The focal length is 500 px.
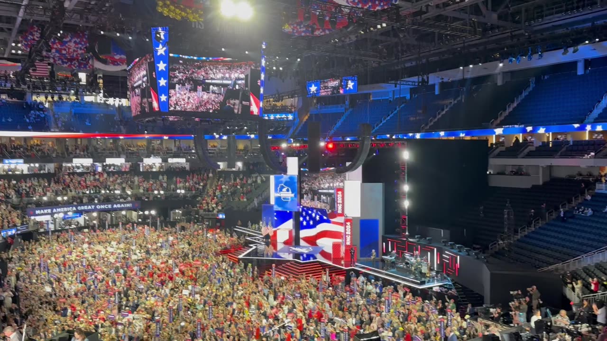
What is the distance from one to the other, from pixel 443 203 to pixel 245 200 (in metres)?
14.1

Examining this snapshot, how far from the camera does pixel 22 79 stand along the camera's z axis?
80.1 ft

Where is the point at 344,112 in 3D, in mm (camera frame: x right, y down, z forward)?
(2999, -4261, 37188)

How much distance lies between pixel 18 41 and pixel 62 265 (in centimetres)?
1126

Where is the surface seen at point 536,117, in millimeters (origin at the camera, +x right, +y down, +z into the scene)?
(11175, -2563, 24156)

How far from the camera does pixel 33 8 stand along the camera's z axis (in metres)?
18.5

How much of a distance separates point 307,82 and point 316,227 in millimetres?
8420

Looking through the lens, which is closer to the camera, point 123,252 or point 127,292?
point 127,292

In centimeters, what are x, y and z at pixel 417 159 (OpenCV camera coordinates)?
(536, -52, 2361)

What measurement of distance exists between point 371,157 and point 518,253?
25.2ft

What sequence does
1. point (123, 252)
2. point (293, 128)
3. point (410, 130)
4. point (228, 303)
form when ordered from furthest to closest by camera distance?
point (293, 128) > point (410, 130) > point (123, 252) > point (228, 303)

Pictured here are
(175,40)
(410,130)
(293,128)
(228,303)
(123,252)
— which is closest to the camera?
(228,303)

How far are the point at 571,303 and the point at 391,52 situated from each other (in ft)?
48.3

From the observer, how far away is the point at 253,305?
1451cm

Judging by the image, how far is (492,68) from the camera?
2761 cm

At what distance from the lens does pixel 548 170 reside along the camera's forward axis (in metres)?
24.7

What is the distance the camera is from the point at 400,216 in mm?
23422

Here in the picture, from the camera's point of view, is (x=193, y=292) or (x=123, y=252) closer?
(x=193, y=292)

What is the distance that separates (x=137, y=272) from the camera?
18.2 metres

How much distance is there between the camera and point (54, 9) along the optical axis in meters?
16.3

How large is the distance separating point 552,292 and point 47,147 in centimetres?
3275

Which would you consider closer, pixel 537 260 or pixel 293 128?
pixel 537 260

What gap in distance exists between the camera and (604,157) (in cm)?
2088
